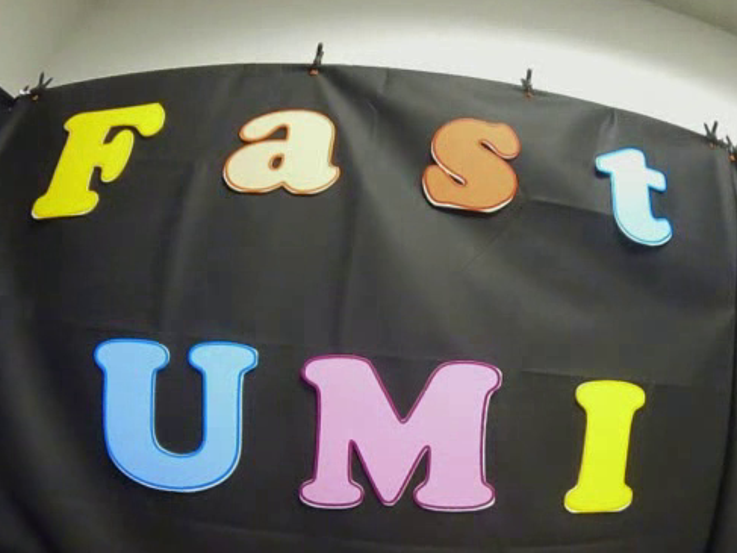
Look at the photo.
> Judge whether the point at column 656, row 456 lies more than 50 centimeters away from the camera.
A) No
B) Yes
B
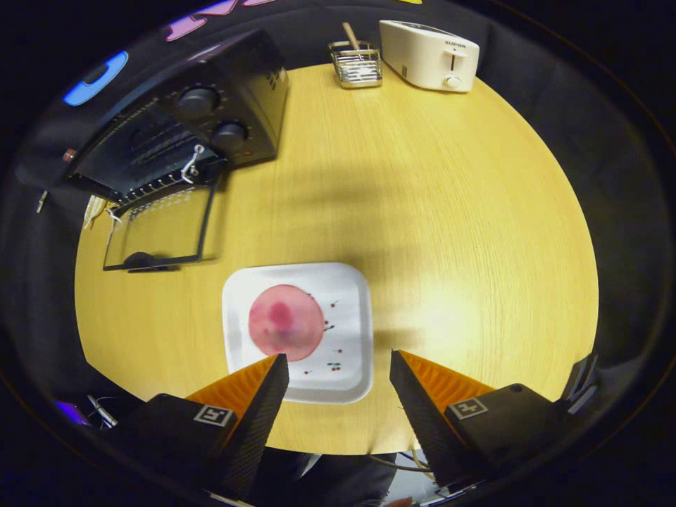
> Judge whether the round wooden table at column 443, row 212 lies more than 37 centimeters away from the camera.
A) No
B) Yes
A
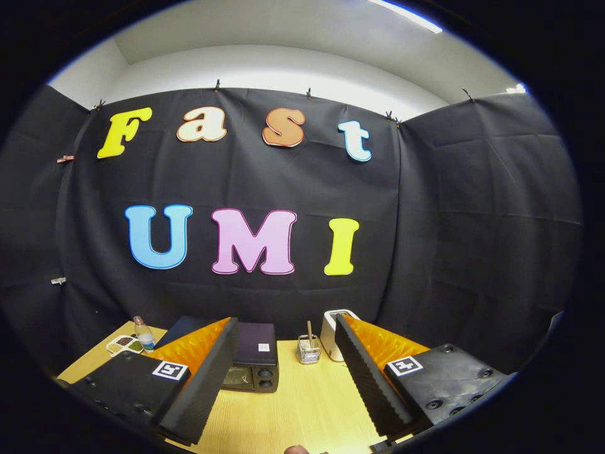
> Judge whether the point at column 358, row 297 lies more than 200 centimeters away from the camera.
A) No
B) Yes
A
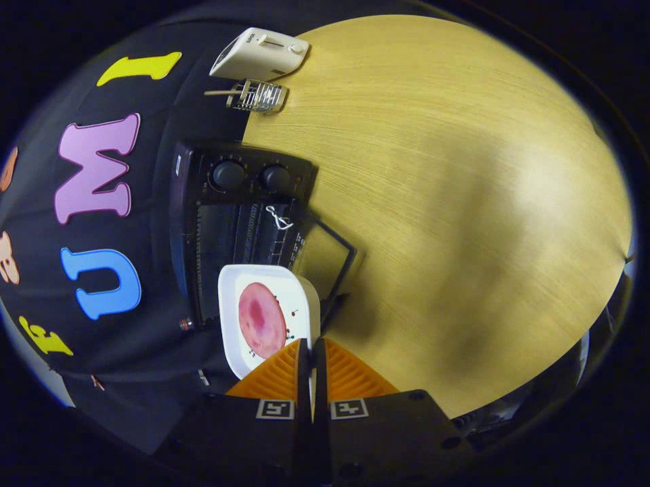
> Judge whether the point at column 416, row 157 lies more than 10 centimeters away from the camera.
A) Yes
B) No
A
